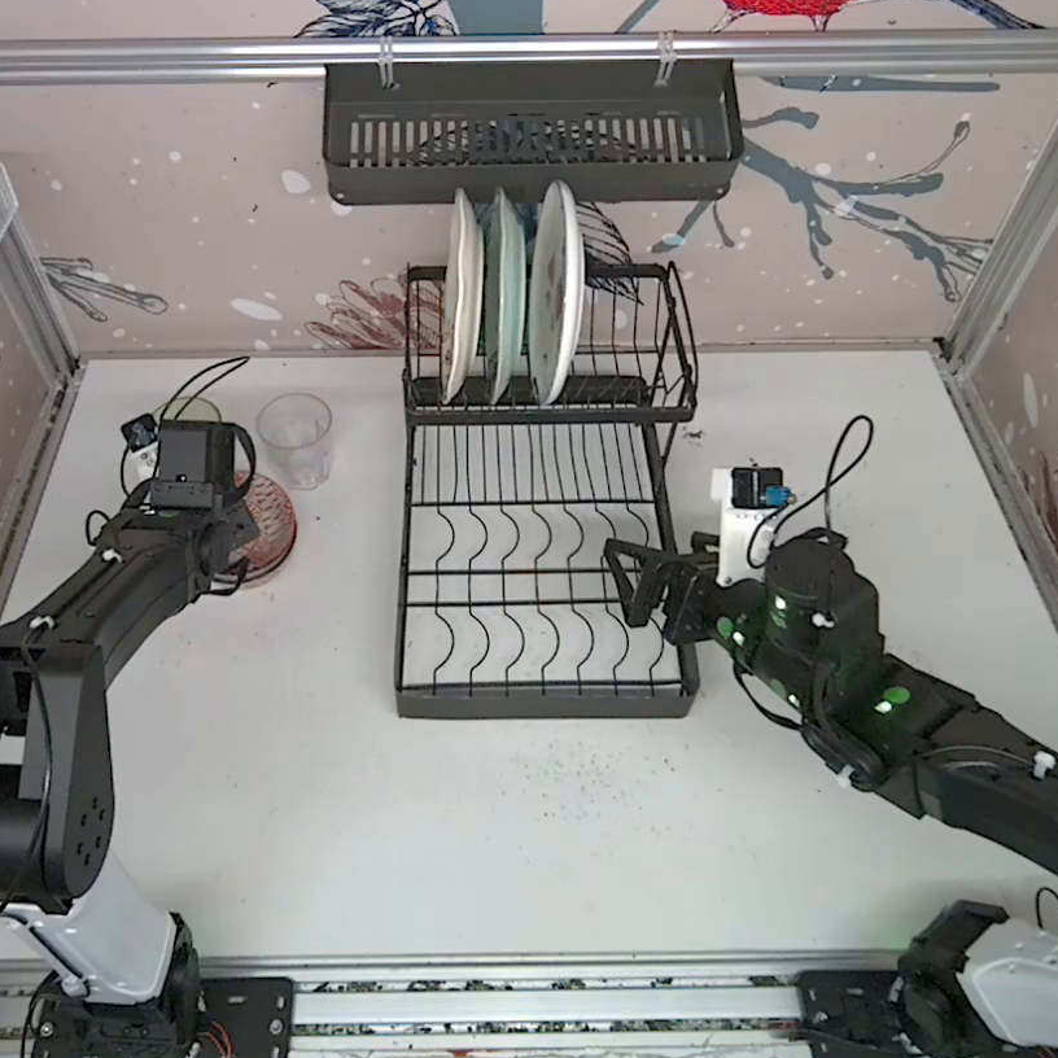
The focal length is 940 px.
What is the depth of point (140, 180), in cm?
108.5
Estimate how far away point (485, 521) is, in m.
1.039
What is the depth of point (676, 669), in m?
0.933
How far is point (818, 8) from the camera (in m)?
0.943
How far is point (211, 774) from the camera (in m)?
0.883
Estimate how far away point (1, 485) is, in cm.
115.2
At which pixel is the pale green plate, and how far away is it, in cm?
(505, 263), 78.0 cm
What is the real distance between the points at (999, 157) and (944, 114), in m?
0.090
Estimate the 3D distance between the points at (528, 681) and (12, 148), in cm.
80.6
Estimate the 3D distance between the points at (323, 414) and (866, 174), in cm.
68.1
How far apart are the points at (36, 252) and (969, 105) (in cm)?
108.3
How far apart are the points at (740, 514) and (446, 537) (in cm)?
39.0
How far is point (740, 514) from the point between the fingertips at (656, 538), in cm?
11.5
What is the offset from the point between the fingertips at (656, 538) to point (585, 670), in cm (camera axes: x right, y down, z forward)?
-4.8, 14.2, 10.6
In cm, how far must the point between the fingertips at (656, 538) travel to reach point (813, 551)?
19.5
